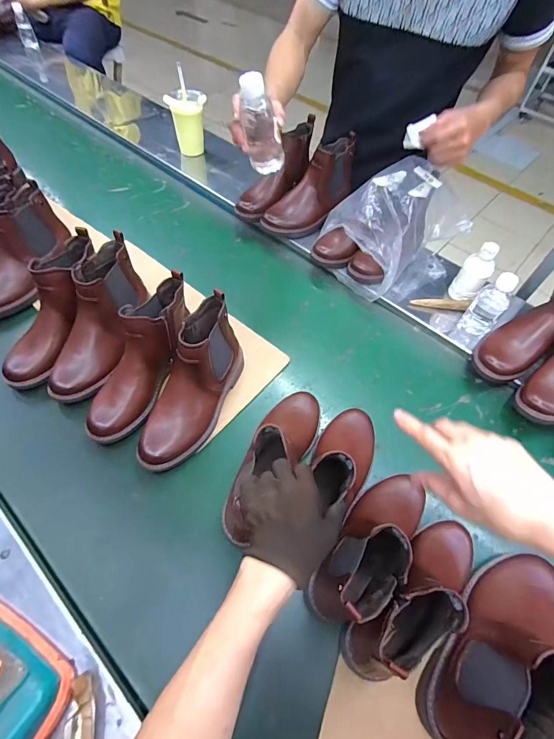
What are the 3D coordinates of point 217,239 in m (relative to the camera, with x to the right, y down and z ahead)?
(-0.154, -0.335, 0.937)

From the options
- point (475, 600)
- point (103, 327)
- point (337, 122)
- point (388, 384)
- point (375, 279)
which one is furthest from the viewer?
point (337, 122)

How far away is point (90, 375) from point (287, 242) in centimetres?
54.4

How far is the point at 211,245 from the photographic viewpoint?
93.4cm

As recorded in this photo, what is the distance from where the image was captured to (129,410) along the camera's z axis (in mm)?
611

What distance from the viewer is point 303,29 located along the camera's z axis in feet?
2.436

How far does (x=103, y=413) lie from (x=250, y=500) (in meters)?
0.341

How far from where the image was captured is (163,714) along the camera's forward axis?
284 mm

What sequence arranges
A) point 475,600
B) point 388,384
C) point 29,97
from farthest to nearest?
point 29,97 → point 388,384 → point 475,600

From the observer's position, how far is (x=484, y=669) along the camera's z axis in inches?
15.87

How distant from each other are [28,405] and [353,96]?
3.083 ft

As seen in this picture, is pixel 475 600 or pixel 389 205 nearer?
pixel 475 600

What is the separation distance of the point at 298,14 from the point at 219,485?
92.8cm

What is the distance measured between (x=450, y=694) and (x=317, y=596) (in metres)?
0.169

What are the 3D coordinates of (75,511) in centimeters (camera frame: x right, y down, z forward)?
(-31.9, 22.5, 57.4)

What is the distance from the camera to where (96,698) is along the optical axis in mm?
412

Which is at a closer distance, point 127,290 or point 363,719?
point 363,719

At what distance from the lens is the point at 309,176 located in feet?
2.824

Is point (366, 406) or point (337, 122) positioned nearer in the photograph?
point (366, 406)

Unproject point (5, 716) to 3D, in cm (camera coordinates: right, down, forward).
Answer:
(-27.0, 34.6, 36.1)

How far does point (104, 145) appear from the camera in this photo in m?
1.159

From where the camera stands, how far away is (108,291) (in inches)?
24.31

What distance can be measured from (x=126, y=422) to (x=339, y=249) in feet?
1.871
